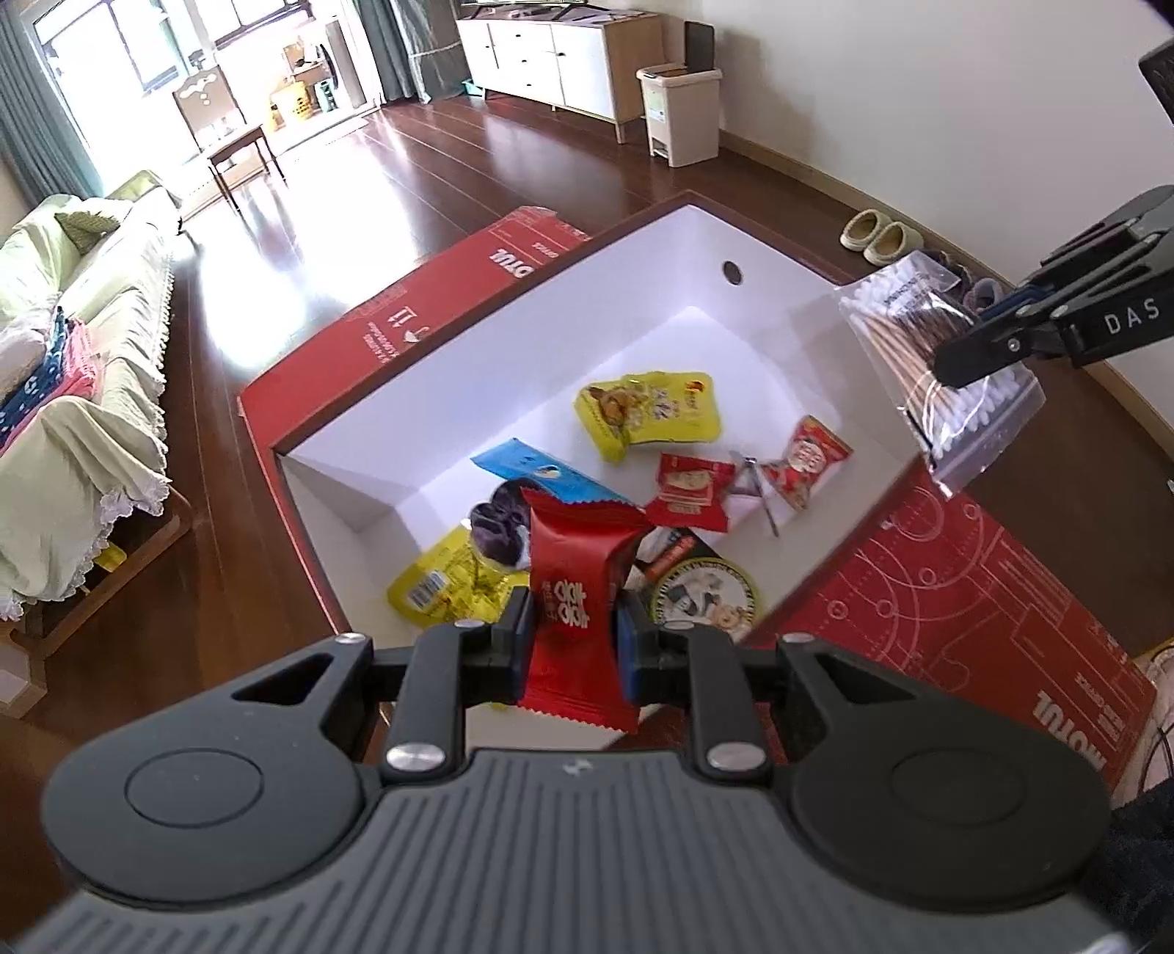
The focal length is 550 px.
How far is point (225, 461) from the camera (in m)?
1.38
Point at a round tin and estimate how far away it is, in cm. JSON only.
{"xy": [705, 595], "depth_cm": 32.2}
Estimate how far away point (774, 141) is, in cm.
173.3
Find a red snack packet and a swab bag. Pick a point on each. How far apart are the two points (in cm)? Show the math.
Red snack packet: pixel (577, 580), depth ≈ 14.6 cm
Swab bag: pixel (899, 346), depth ≈ 19.4 cm
Gap in the image plane ≈ 15.5 cm
Depth gap = 19.4 − 14.6 = 4.8 cm
Distance = √(gap in the image plane² + depth gap²) = √(15.5² + 4.8²) = 16.2 cm
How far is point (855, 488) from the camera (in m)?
0.34
